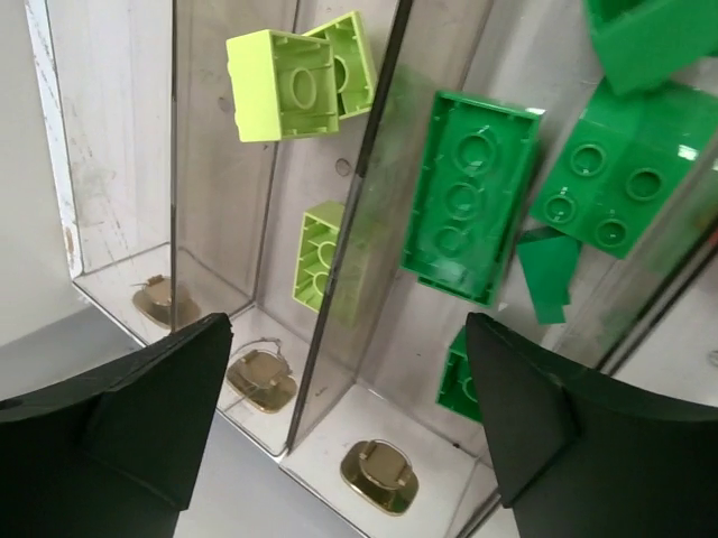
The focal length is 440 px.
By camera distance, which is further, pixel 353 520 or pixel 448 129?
pixel 353 520

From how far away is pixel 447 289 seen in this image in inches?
6.63

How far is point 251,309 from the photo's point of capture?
0.266 meters

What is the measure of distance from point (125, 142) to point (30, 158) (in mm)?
113

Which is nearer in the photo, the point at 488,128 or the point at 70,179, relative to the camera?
the point at 488,128

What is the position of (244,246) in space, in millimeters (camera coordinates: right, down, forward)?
(-67, -17, 248)

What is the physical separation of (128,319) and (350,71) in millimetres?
327

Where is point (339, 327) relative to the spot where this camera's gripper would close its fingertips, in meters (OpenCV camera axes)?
(-0.003, 0.004, 0.024)

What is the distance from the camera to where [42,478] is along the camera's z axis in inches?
2.60

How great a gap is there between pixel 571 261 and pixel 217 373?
12.0 cm

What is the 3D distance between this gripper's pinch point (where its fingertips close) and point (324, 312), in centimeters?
0.9

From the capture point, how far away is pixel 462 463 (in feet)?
0.726

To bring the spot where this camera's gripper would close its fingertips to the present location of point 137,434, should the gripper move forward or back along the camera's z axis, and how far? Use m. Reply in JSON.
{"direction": "back", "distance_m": 0.057}

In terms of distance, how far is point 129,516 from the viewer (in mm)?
89

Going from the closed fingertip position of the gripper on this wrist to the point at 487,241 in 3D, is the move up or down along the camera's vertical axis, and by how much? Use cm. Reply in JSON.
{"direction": "up", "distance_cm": 2.8}

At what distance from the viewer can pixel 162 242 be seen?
0.954 ft

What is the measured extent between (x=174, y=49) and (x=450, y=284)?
0.124 meters

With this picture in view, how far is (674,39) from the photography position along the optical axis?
9.8 centimetres

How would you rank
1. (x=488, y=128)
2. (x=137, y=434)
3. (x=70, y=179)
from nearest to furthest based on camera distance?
(x=137, y=434) → (x=488, y=128) → (x=70, y=179)

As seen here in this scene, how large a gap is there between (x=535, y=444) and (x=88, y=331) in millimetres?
572

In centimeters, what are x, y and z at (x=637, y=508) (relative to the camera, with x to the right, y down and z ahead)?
(3.8, 3.3, 6.1)

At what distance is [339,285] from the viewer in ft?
0.486

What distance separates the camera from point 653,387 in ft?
0.526

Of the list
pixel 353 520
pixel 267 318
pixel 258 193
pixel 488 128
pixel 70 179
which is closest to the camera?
pixel 488 128

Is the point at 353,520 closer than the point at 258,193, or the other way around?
the point at 353,520

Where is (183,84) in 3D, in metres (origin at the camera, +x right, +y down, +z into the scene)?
(-0.062, -0.066, 0.151)

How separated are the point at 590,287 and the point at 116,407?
14.6cm
